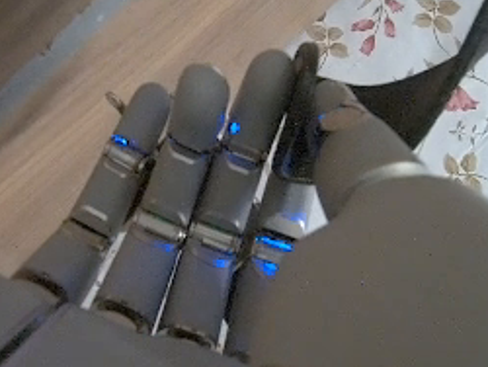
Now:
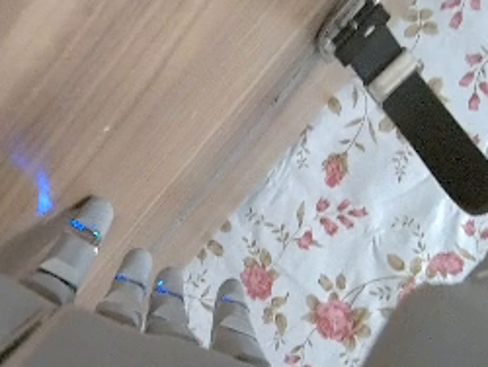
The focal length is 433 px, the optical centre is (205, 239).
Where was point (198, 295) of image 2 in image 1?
hidden
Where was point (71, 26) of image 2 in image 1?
out of view
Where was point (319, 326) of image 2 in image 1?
out of view
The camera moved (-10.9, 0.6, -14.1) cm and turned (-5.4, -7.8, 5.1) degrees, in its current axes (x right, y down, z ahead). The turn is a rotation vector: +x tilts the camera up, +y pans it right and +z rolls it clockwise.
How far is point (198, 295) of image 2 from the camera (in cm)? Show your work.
Match in image 1: hidden, so can't triangulate
Estimated depth ≈ 65.1 cm
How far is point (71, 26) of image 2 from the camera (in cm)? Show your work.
Match in image 1: out of view, so can't triangulate
Estimated depth ≈ 11.4 cm
